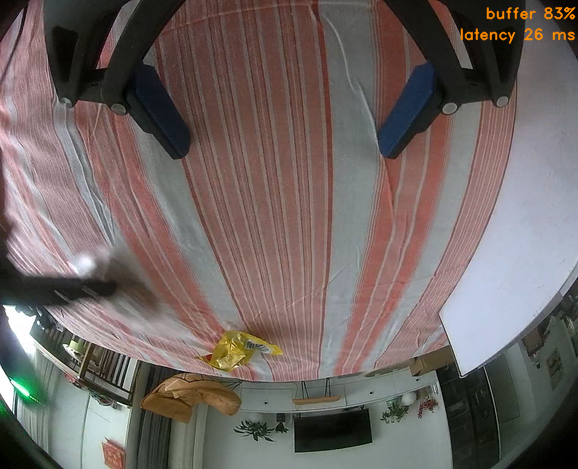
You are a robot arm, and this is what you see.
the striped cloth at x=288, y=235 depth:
0.140 meters
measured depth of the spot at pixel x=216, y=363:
0.253 meters
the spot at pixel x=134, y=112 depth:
0.062 meters
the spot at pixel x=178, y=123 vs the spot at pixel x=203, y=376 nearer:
the spot at pixel x=178, y=123
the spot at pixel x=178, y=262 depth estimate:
0.157 meters
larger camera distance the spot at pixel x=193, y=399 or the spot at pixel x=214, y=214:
the spot at pixel x=193, y=399
